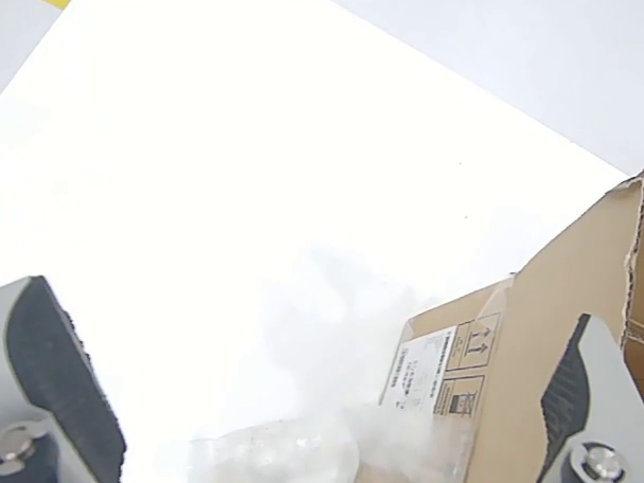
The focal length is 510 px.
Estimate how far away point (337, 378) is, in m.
0.417
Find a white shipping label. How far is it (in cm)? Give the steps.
Position in the image: (421, 361)
Edges: (405, 409), (427, 335)
Size in pixels = sqrt((427 - 405)^2 + (409 - 335)^2) = 77 px
True size ≈ 5.9 cm
Distance from the camera = focal length * true size / size in pixels = 510 * 5.9 / 77 = 39.1 cm
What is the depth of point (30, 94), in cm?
39.6
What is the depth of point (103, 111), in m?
0.409
